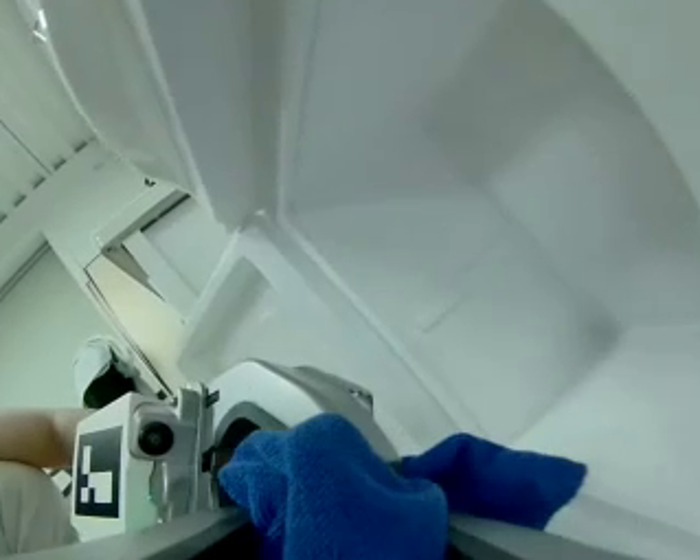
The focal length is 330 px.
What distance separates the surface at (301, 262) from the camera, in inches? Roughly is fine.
11
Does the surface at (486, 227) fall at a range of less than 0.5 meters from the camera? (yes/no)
Yes
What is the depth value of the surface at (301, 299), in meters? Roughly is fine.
0.29
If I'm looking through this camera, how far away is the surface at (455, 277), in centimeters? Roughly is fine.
30
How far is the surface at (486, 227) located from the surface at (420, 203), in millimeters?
67
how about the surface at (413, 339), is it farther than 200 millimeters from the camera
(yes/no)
Yes
